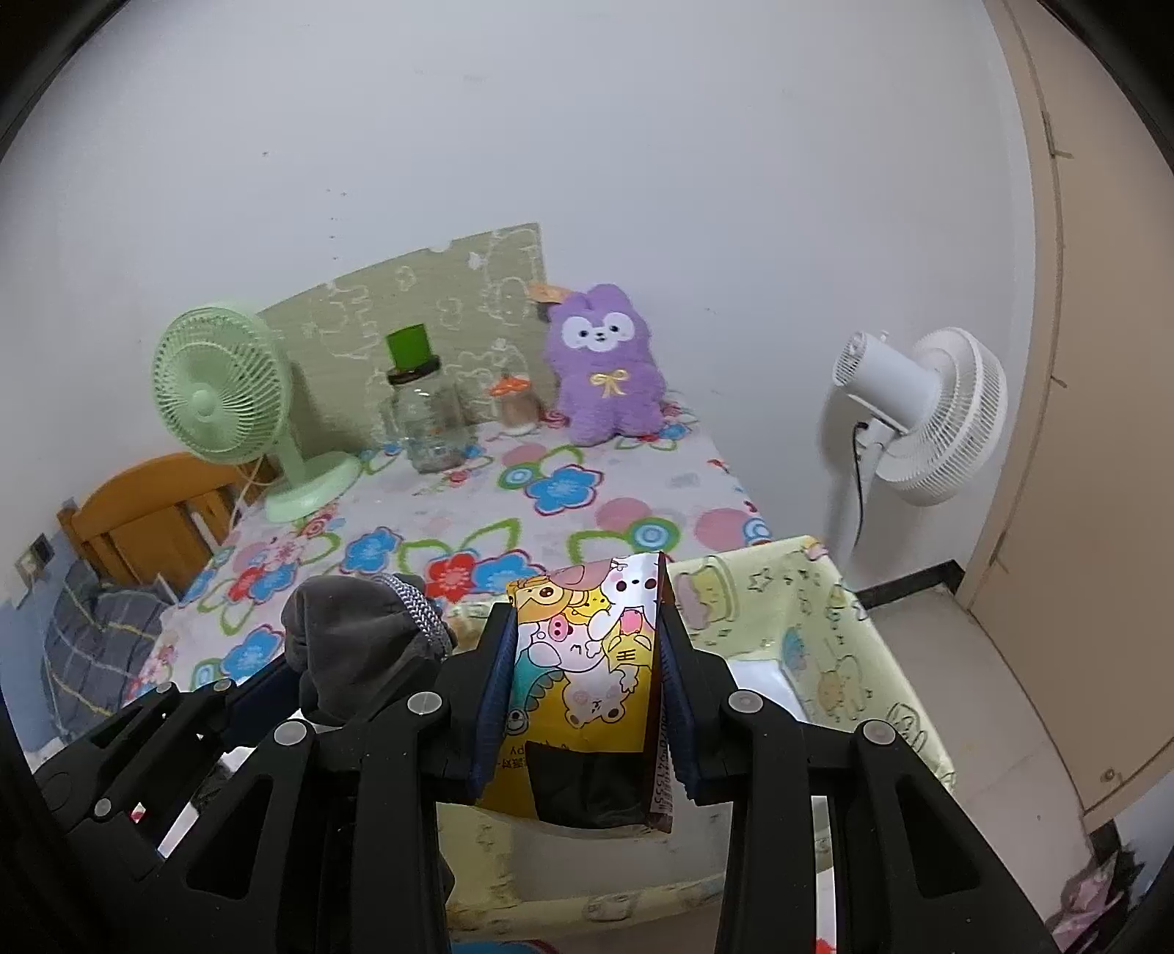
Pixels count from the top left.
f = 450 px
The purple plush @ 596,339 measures 11.9 centimeters across.
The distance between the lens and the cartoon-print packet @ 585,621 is 10.9 centimeters.
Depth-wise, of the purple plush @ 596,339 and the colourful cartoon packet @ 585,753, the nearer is the colourful cartoon packet.
